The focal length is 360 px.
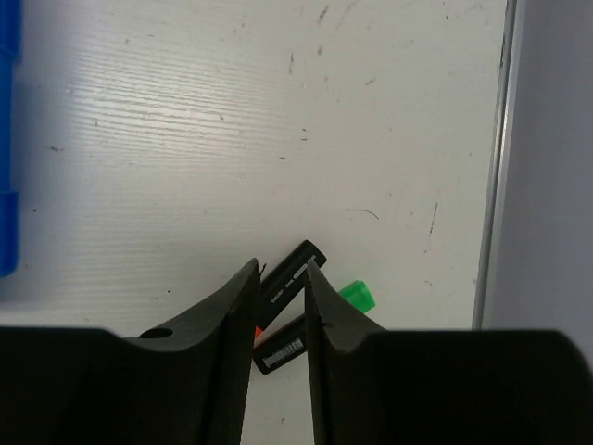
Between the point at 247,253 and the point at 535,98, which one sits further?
the point at 535,98

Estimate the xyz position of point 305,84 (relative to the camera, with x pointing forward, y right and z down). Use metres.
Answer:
(0.268, 0.006, -0.106)

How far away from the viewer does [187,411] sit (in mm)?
61

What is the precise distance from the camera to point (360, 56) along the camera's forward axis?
27.7 centimetres

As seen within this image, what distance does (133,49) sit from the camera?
0.235 meters

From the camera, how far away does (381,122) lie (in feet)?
0.947

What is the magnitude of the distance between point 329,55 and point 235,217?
0.140 m

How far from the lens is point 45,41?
222 millimetres

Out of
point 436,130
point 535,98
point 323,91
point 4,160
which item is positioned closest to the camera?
point 4,160

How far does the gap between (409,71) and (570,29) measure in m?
0.156

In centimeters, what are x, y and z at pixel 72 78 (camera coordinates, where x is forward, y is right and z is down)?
(22.8, -14.2, -9.5)

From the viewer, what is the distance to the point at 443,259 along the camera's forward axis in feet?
1.056

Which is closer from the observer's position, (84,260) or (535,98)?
(84,260)

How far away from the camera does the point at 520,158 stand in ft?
1.162

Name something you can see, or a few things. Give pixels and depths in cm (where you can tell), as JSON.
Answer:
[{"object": "green-capped highlighter", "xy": [355, 297]}, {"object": "metal strip", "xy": [496, 167], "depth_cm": 32.9}, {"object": "orange-capped highlighter", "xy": [289, 268], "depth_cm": 27.1}]

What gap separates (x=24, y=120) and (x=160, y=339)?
0.749 feet

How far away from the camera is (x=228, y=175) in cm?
26.2

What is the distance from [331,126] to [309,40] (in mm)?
64
